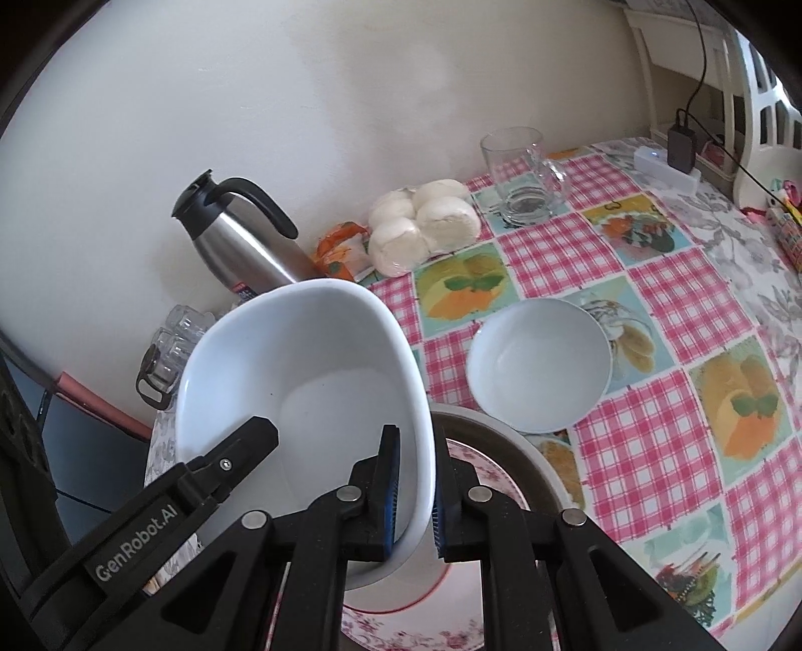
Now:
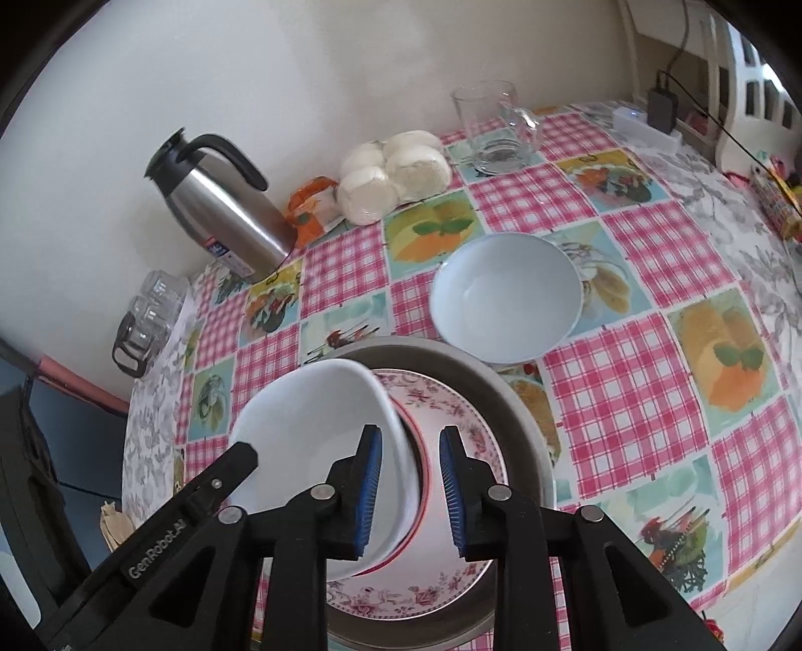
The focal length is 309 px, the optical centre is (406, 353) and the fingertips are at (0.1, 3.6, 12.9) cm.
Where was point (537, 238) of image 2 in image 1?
[567, 301]
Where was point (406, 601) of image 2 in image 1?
[438, 645]
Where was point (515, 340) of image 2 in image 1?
[549, 408]
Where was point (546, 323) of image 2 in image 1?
[577, 389]
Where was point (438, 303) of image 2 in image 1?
[474, 370]
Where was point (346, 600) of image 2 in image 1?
[380, 643]
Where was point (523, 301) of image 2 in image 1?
[554, 367]
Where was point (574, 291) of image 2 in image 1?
[603, 357]
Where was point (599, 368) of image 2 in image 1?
[623, 428]
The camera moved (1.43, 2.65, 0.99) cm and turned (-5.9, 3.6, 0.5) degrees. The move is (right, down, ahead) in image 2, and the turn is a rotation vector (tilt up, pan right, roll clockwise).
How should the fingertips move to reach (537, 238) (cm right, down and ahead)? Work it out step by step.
In image 1: (567, 301)
Lens distortion: too large to triangulate
Depth ≈ 21.4 cm
Right of the camera ≈ 10.2 cm
Down from the camera ≈ -9.0 cm
Offset = (right, down, depth) - fingertips = (10.2, -9.0, 21.4) - (0.1, 3.6, 12.9) = (10.1, -12.6, 8.5) cm
If I closed now, would that point be between the fingertips? no
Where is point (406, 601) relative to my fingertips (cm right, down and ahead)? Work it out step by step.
In image 1: (438, 645)
Lens distortion: too large to triangulate
Depth ≈ 15.1 cm
Right of the camera ≈ 0.0 cm
Down from the camera ≈ 16.0 cm
Offset = (right, down, depth) - fingertips = (0.0, 16.0, 15.1) - (0.1, 3.6, 12.9) = (-0.1, 12.4, 2.2) cm
If I closed now, would that point be between the fingertips? no
